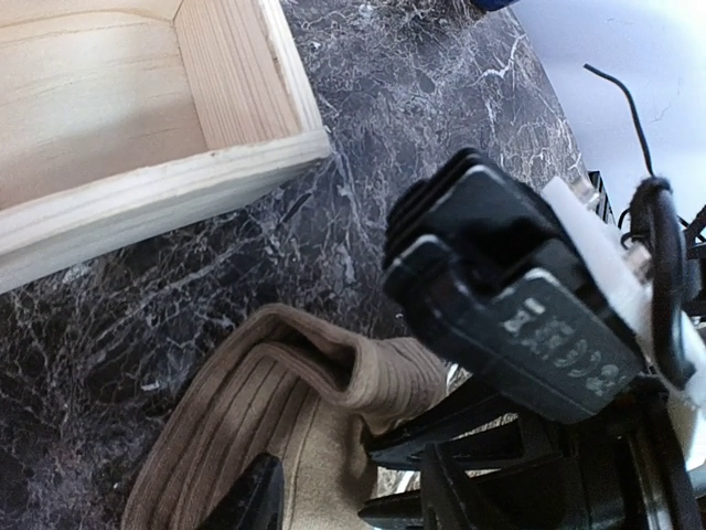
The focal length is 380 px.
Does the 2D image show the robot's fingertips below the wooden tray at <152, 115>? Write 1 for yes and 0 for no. 1
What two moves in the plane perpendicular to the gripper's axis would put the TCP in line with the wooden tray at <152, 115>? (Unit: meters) left: 0.065, then up: 0.086
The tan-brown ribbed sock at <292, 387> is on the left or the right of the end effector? left
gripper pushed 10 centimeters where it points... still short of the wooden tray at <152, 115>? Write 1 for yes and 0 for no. 0
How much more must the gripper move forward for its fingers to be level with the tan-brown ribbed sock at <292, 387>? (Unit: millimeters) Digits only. 32
